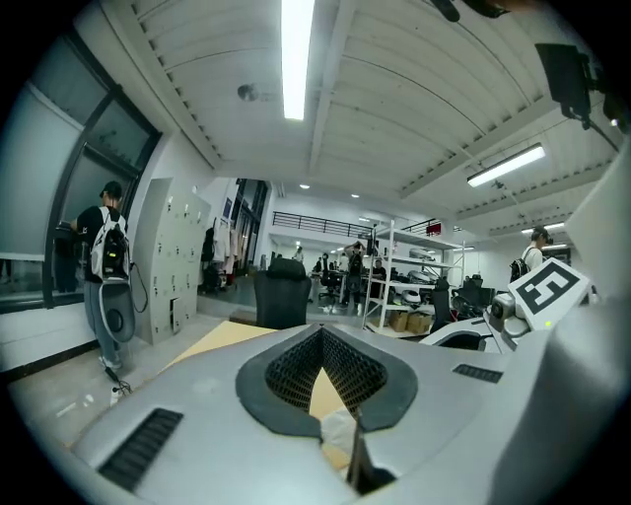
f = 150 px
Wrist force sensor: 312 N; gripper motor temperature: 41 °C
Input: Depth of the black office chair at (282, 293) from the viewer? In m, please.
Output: Roughly 1.19 metres.
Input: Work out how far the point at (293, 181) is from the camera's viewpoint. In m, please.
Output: Roughly 2.61 metres.
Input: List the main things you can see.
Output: I can see a grey gripper, a black chair, lockers, white shelving, cardboard boxes, ceiling lights, windows, a black-and-white square marker and several people.
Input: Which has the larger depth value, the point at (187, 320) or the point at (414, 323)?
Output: The point at (414, 323).
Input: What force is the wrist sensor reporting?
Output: The wrist force sensor is reporting 312 N.
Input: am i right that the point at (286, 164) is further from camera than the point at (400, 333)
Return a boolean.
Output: True
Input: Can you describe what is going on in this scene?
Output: This is a fisheye view of a bright indoor workspace with a white ceiling and long strip lights. A person wearing a backpack stands by the windows on the left, and more people can be seen farther back and on the right. The grey gripper fills the lower part of the view, with lockers, shelves and chairs beyond it.
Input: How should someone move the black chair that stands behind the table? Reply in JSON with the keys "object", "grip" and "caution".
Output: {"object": "black chair", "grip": "hold the backrest firmly and push or pull it slowly", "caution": "check that the floor around it is clear and that nobody is in the way"}
